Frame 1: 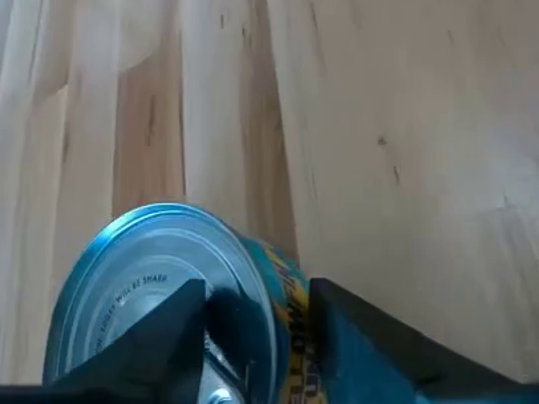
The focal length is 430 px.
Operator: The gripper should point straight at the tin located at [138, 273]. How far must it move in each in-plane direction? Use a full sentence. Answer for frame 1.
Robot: In the plane normal to the approach direction, the tool must move to align with the tin located at [138, 273] by 3.4 cm left and 0.0 cm up.
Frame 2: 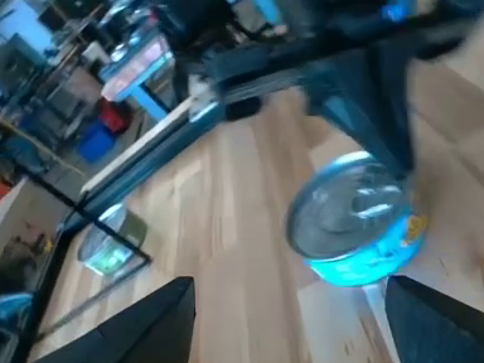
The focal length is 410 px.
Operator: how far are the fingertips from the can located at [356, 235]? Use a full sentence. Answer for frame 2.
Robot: The can located at [356, 235] is located 12.4 cm from the end effector's fingertips.
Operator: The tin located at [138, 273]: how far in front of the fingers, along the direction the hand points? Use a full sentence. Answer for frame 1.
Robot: The fingertips would draw even with the tin located at [138, 273] after a forward move of 1.5 cm.
